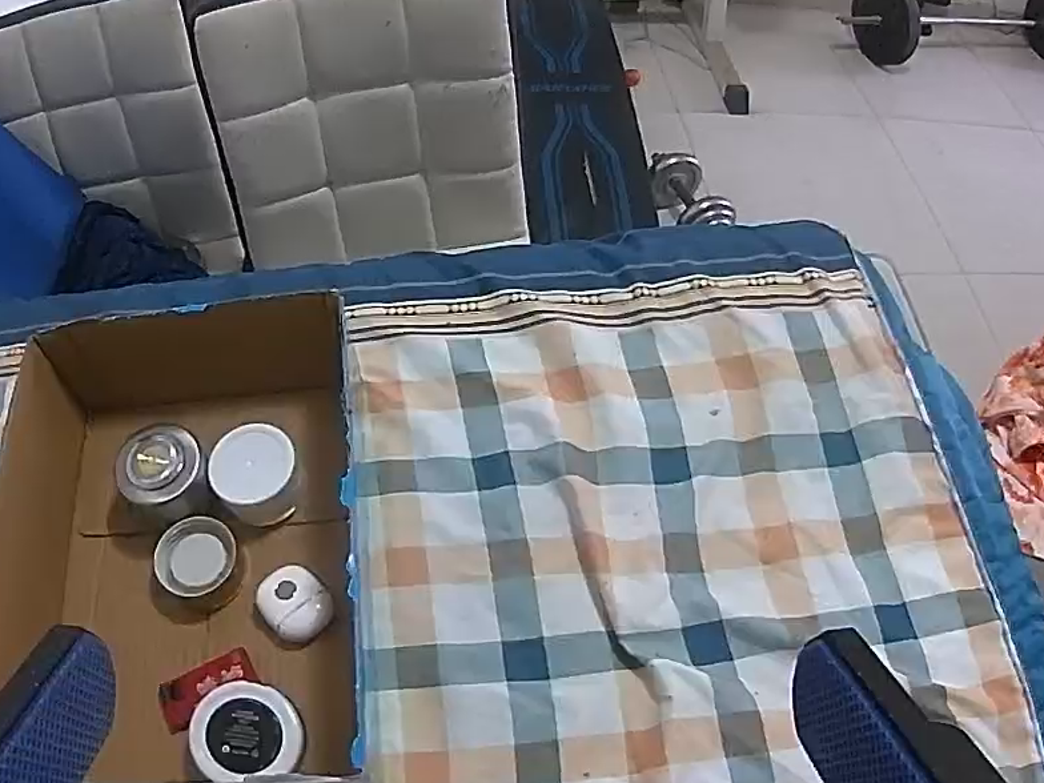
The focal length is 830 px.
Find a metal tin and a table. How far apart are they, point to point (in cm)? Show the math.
Metal tin: pixel (159, 464), depth ≈ 57.2 cm
Table: pixel (658, 534), depth ≈ 57.8 cm
Gap across the image ≈ 36.2 cm
Depth gap = 57.8 - 57.2 = 0.6 cm
Total distance = sqrt(gap across the image^2 + depth gap^2) = sqrt(36.2^2 + 0.6^2) = 36.2 cm
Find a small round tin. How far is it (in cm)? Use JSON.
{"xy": [195, 557], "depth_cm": 56.5}
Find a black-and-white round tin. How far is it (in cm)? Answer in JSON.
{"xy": [245, 734], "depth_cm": 48.0}
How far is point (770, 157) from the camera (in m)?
1.89
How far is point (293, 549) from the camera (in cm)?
58.7
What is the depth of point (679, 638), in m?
0.53
